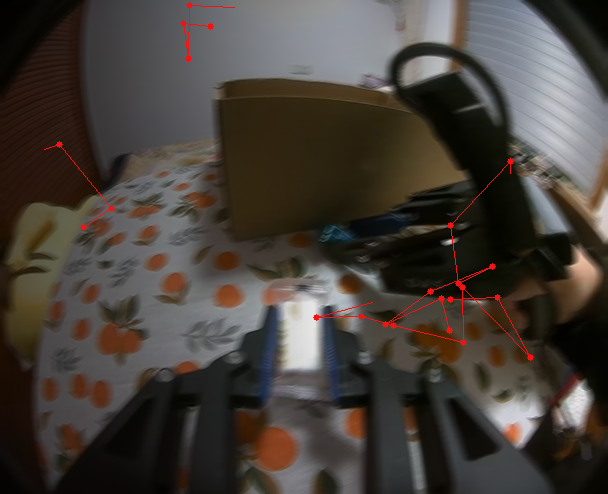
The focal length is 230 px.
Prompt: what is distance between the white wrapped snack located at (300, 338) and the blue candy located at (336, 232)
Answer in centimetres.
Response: That's roughly 10.7cm.

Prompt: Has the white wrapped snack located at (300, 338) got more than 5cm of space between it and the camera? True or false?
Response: true

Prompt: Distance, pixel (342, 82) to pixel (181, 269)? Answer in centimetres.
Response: approx 233.4cm

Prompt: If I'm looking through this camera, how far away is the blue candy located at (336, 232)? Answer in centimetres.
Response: Somewhere near 19.3cm.

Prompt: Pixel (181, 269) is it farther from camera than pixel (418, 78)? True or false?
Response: false

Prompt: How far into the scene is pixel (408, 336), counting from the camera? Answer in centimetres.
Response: Estimated at 14.8cm.

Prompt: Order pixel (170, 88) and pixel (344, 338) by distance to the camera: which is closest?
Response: Pixel (344, 338) sits closer.

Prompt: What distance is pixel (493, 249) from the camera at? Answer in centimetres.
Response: The depth is 8.2cm.

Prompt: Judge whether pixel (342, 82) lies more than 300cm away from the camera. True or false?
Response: false

